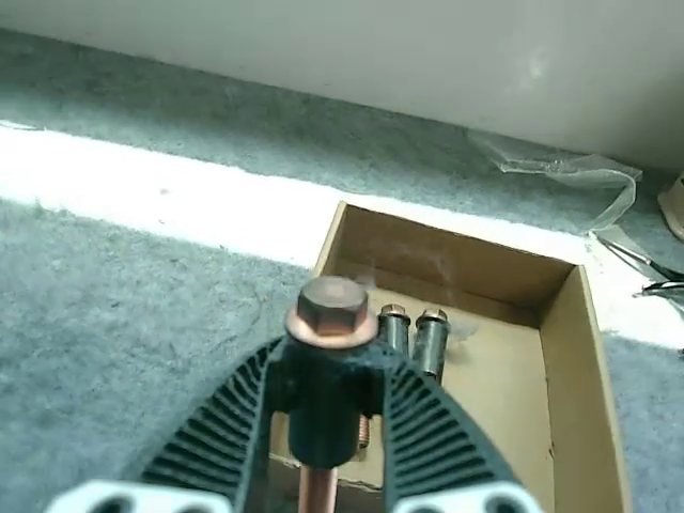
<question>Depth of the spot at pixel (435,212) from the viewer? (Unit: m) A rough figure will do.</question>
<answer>about 0.37 m</answer>
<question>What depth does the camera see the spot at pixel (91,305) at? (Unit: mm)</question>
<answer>about 264 mm</answer>
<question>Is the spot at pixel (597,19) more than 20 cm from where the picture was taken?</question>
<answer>yes</answer>
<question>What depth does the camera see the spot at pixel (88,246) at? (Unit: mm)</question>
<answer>about 290 mm</answer>
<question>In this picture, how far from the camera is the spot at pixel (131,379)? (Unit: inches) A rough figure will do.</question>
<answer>about 9 in</answer>
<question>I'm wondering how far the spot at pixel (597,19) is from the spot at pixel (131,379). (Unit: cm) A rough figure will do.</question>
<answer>about 43 cm</answer>
